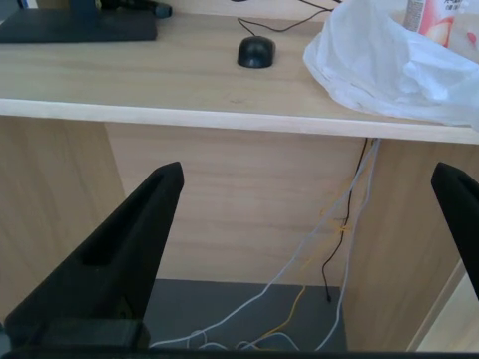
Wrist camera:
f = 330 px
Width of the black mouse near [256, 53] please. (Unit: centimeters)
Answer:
Approx. 4.9 centimeters
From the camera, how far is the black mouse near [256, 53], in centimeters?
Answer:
Approx. 44.1 centimeters
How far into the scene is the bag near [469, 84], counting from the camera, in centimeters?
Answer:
Approx. 26.1 centimeters
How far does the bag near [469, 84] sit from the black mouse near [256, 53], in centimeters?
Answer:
Approx. 27.6 centimeters
